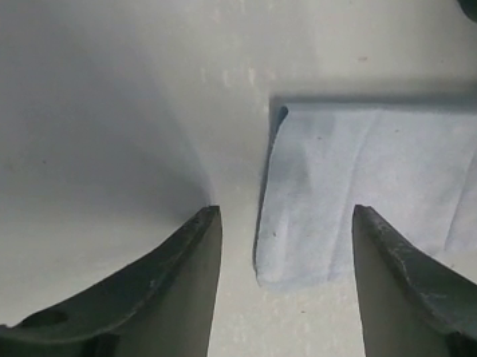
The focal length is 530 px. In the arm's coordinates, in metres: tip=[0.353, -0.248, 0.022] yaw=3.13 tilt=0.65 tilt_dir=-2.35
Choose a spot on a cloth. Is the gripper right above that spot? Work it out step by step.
Cloth: at (444, 174)
Where the gripper would land: (271, 195)
Error right in the image: about 0.069 m
Error up in the image: about -0.010 m, ignoring height (the point only appears above the landing spot because of the viewpoint)
Image right, in the arm's axes = (cos(yaw), sin(yaw)) = (cos(3.13), sin(3.13)) = (-1.000, 0.012)
Image up, in the arm's axes = (-sin(yaw), cos(yaw)) = (-0.012, -1.000)
Move = error right * image right + error up * image up = 0.069 * (-1.000, 0.012) + (-0.010) * (-0.012, -1.000) = (-0.069, 0.011) m
Target = tip + move = (0.353, -0.248) + (-0.069, 0.011) = (0.284, -0.237) m
Length of the move = sqrt((-0.069)^2 + 0.011^2) = 0.070 m
Lined up (within 0.02 m)? 0.070 >= 0.02, so no
